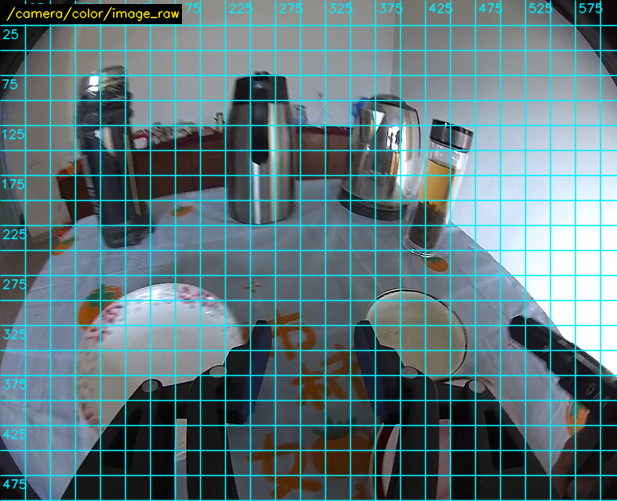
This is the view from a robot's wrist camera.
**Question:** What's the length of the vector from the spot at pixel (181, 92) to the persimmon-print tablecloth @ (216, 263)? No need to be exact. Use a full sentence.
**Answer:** The actual distance between the spot at pixel (181, 92) and the persimmon-print tablecloth @ (216, 263) is close to 232 centimeters.

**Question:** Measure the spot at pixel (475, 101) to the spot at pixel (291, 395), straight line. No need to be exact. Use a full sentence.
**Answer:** The distance of the spot at pixel (475, 101) from the spot at pixel (291, 395) is about 201 centimeters.

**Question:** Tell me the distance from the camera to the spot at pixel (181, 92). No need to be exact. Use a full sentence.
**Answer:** Measured from the camera, the spot at pixel (181, 92) is 154 centimeters away.

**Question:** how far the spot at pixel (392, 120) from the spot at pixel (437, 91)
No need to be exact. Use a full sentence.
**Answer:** A string stretched from the spot at pixel (392, 120) to the spot at pixel (437, 91) would measure 187 centimeters.

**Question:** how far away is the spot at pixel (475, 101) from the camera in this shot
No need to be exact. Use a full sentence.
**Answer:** In this image, the depth of the spot at pixel (475, 101) is roughly 110 centimeters.

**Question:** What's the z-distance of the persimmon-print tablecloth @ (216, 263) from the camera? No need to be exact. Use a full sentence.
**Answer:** The distance between the lens and the persimmon-print tablecloth @ (216, 263) is 32 centimeters.

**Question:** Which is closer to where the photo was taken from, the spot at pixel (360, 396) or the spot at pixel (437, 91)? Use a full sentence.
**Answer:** The spot at pixel (360, 396) and the spot at pixel (437, 91) differ in depth, and the closer of them is the spot at pixel (360, 396).

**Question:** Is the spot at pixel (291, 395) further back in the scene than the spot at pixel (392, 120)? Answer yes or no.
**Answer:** No.

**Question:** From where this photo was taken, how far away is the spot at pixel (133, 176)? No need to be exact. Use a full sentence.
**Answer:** The spot at pixel (133, 176) appears at a camera distance of 28 centimeters.

